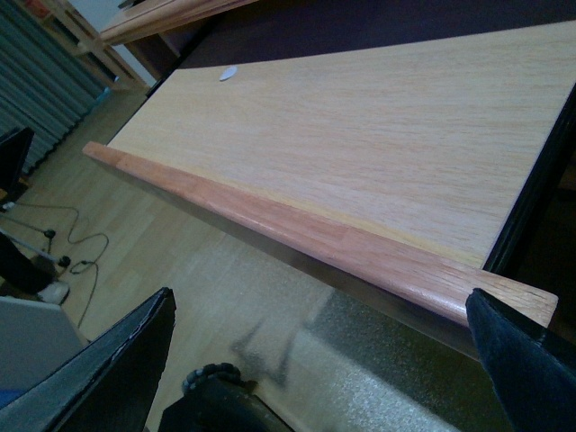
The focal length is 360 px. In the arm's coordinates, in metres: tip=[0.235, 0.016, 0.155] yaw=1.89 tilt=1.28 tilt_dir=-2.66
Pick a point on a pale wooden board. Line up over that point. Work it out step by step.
Pale wooden board: at (378, 116)
Where the gripper would land: (379, 368)
Offset right in the picture ≈ 0.025 m
Offset up in the picture ≈ 0.154 m
Picture right, in the arm's axes = (cos(yaw), sin(yaw)) = (cos(1.89), sin(1.89)) = (-0.314, 0.949)
Picture up, in the arm's axes = (-sin(yaw), cos(yaw)) = (-0.949, -0.314)
Move = offset right * picture right + offset up * picture up = 0.025 * (-0.314, 0.949) + 0.154 * (-0.949, -0.314) = (-0.154, -0.025) m
Goal = tip + move = (0.235, 0.016) + (-0.154, -0.025) = (0.081, -0.009) m
Length of the move = sqrt((-0.154)^2 + (-0.025)^2) = 0.156 m
Lined up already (within 0.02 m)? 0.156 >= 0.02, so no
